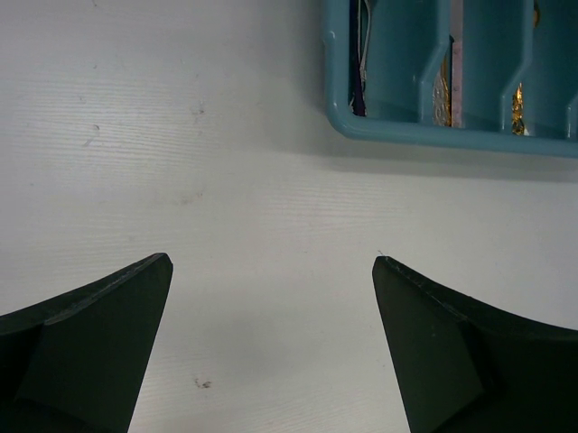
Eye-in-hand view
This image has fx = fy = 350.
Does the camera see pixel (573, 118) from a shorter distance than pixel (178, 405)?
Answer:
nope
Camera distance of pixel (302, 376)? Give it in meters. Leave out the unit.
Answer:
0.390
dist pixel (548, 93) to pixel (302, 376)? Give it in meters. Leave out the unit.
Answer:
0.491
checking depth order, pixel (148, 217) or pixel (548, 93) nearer the camera?
Answer:
pixel (148, 217)
Please tell me the depth of pixel (443, 292) as seen from the camera. Give it in meters. Leave out the unit.
Answer:
0.100
depth of pixel (312, 131)
Give it in meters. Leave out the unit.
Answer:
0.387
Find the real distance, not the image one, between pixel (312, 131) and pixel (443, 292). Give it in meters. Leave out the unit.
Answer:
0.312
